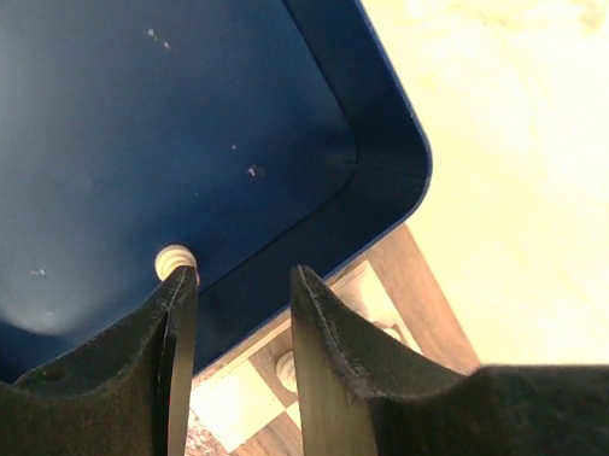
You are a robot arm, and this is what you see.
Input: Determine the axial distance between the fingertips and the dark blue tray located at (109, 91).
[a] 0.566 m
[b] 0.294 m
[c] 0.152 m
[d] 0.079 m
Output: [d]
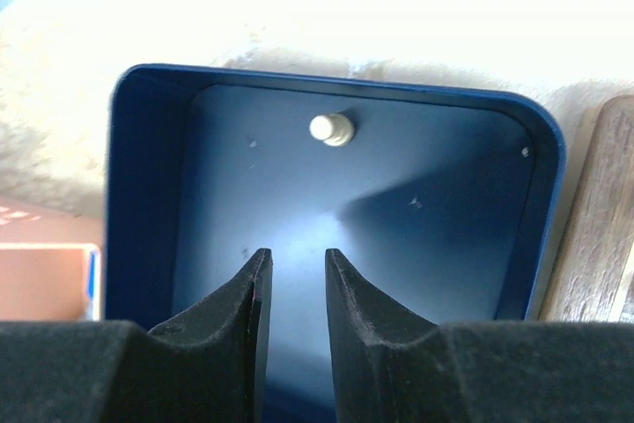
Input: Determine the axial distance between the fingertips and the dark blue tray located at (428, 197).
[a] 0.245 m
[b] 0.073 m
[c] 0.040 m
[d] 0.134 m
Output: [c]
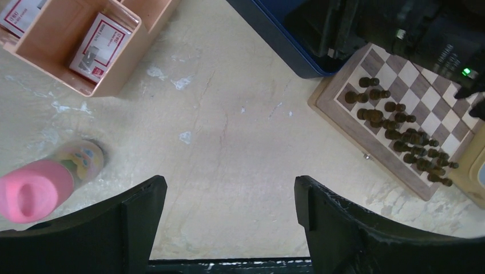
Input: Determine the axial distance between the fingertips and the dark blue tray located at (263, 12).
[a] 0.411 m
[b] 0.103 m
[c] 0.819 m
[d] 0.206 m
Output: [d]
